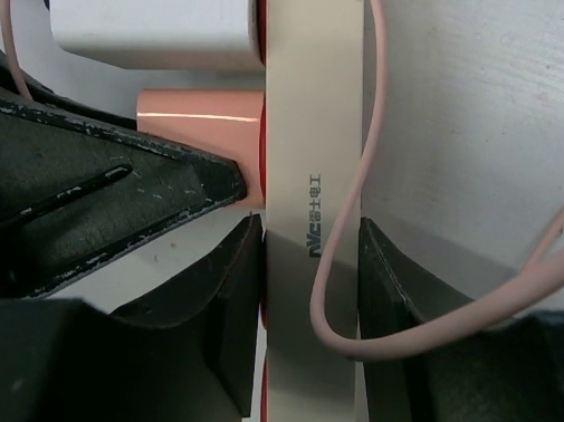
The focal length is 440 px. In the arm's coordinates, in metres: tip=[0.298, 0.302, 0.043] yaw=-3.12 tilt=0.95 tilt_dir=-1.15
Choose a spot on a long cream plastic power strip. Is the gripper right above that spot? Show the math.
Long cream plastic power strip: pixel (307, 67)
Where the gripper would land: (309, 228)
Offset right in the image ≈ 0.010 m
Offset up in the image ≈ 0.050 m
Image right, in the arm's axes = (cos(yaw), sin(yaw)) = (cos(-3.12), sin(-3.12)) = (-1.000, -0.022)
Image up, in the arm's axes = (-sin(yaw), cos(yaw)) = (0.022, -1.000)
Move = offset right · image right + offset up · image up = 0.010 · (-1.000, -0.022) + 0.050 · (0.022, -1.000) = (-0.009, -0.050) m
Goal = tip + move = (0.298, 0.302) + (-0.009, -0.050) = (0.289, 0.252) m
Distance to move = √((-0.009)² + (-0.050)²) = 0.051 m
Lined up (within 0.02 m)? 0.051 ≥ 0.02, so no
